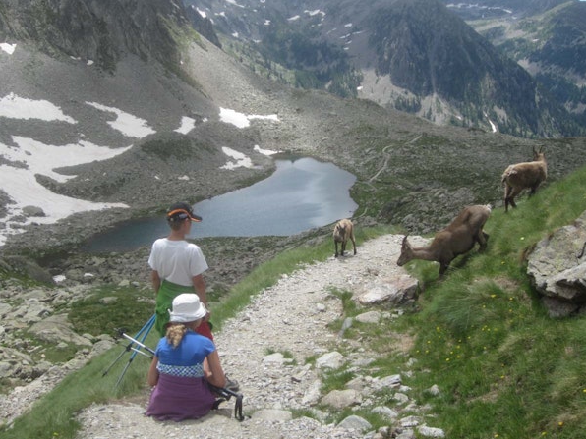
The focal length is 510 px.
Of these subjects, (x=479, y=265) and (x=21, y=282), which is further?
(x=21, y=282)

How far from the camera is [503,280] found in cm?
1194

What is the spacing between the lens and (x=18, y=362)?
920 inches

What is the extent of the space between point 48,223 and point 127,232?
34.6ft

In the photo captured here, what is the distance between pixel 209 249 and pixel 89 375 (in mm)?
44398

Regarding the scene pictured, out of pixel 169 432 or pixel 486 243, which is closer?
pixel 169 432

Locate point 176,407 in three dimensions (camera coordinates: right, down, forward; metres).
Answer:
(-2.11, 3.41, 9.32)

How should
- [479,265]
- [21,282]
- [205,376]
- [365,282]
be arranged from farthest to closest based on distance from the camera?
[21,282]
[365,282]
[479,265]
[205,376]

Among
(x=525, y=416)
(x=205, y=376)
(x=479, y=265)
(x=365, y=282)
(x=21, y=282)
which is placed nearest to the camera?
(x=525, y=416)

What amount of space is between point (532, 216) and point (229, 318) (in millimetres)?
9969

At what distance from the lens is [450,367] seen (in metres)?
10.2

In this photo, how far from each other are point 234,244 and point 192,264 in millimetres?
54770

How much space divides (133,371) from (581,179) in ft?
43.8

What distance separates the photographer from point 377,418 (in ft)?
30.0

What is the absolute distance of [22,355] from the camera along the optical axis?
24161 mm

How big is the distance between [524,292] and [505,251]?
2896mm

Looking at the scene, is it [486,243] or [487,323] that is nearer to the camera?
[487,323]

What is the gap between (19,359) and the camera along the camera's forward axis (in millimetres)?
23630

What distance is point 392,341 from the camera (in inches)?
513

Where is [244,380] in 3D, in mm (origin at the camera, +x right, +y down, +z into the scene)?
(-1189, 3941, 12566)

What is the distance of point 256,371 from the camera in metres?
12.9

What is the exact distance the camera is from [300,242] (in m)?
57.0

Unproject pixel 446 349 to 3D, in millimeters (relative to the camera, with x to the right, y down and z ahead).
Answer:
(3287, 2774, 10987)
